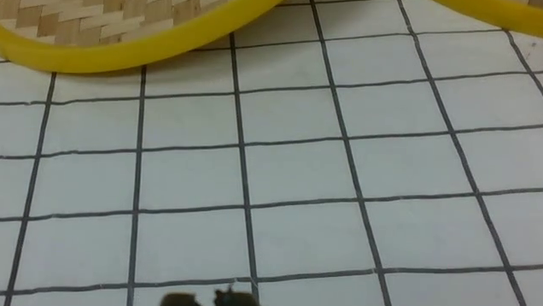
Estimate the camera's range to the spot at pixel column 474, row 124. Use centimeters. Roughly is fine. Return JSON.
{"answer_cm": 36}
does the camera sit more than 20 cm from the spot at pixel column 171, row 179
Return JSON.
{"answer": true}
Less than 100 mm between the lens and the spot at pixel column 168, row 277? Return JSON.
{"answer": false}
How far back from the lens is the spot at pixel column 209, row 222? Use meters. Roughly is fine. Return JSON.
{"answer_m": 0.32}
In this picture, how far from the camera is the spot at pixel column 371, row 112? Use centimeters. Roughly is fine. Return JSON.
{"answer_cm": 37}
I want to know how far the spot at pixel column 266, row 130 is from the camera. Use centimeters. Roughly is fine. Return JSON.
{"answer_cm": 36}
